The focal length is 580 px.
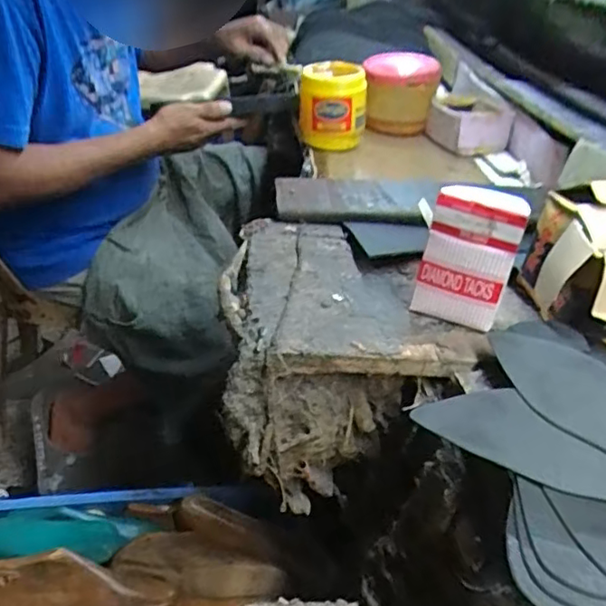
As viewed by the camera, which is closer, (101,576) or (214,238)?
(101,576)

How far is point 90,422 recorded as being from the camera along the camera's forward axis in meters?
1.127

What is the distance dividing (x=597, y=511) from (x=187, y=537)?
57.6 cm

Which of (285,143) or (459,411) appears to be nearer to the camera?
(459,411)

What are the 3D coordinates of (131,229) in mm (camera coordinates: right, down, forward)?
(-282, -121, 959)

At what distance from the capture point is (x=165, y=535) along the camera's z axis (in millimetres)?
784

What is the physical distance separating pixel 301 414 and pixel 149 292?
0.499 m

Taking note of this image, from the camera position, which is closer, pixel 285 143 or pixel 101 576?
pixel 101 576

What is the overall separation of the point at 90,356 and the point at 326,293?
3.349ft

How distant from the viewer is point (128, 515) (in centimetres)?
84.4

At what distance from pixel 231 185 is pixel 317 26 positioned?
36.1 centimetres

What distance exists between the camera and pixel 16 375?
141.2 cm

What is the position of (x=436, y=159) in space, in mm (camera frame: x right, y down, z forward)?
(197, -212, 863)

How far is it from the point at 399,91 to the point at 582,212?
1.416ft

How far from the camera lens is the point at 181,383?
0.997m

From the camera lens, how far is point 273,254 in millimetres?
599

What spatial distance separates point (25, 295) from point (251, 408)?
2.243ft

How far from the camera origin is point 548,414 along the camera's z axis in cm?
40.2

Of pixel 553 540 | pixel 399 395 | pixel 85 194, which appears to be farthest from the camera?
pixel 85 194

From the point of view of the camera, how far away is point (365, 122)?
832 millimetres

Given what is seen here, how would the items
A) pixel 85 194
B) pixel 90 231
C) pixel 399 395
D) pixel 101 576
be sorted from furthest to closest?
1. pixel 90 231
2. pixel 85 194
3. pixel 101 576
4. pixel 399 395

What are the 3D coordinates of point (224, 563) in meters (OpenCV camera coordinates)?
(-0.097, 0.324, 0.724)

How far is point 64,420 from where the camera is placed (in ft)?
3.680
